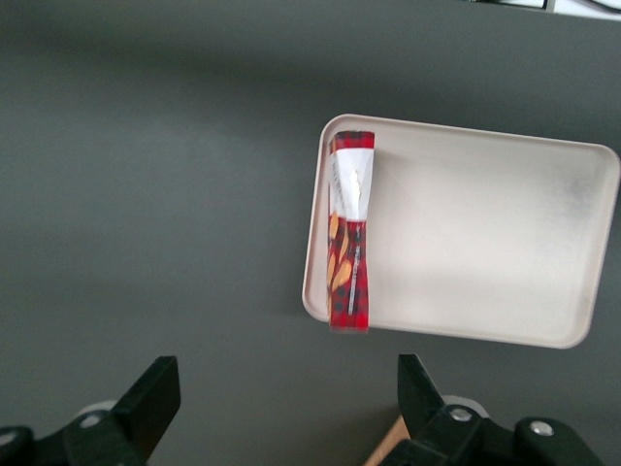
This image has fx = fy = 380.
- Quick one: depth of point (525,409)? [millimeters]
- Roughly 509 mm.
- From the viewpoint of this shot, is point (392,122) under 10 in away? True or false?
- false
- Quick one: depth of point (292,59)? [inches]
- I'd say 18.4 in.
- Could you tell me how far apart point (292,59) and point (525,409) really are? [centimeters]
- My estimate is 55.5 cm.
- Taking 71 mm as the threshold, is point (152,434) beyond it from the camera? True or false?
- true
